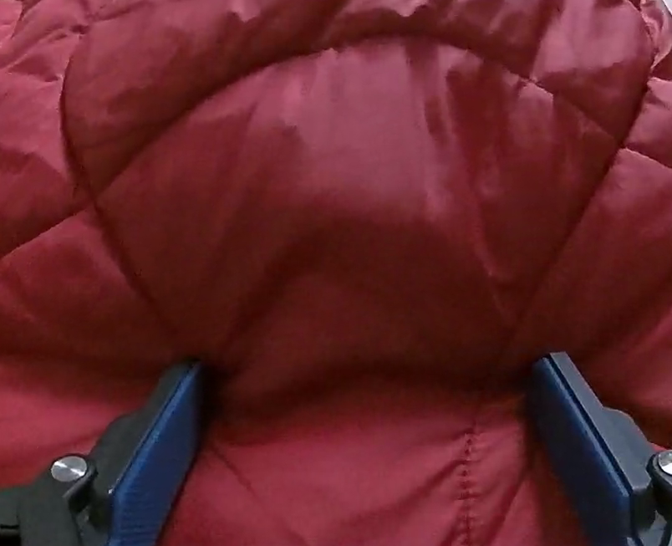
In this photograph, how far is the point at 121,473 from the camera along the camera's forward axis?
76mm

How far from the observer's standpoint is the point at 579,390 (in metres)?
0.093

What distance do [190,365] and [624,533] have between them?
0.092 m

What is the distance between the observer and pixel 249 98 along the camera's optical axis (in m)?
0.118

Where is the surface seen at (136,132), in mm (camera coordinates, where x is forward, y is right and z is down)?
(122, -52, -35)

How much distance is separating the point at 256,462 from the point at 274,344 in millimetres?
27

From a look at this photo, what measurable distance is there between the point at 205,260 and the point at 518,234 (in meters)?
0.070

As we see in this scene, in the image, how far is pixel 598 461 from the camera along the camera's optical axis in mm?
76

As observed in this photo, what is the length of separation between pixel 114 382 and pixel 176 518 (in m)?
0.039

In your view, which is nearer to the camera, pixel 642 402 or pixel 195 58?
pixel 642 402

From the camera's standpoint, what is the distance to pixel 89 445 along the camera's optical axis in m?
0.105

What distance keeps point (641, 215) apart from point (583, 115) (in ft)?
0.091

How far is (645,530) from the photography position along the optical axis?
0.061 metres

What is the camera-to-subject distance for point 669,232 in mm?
102

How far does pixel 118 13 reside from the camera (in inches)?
5.63

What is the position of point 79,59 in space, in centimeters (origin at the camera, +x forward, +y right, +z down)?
(13.9, -8.3, -6.6)

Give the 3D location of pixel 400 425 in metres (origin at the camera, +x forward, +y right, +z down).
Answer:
(0.108, 0.014, 0.033)

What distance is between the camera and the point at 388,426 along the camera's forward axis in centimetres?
10.8

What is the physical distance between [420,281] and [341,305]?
0.70 inches
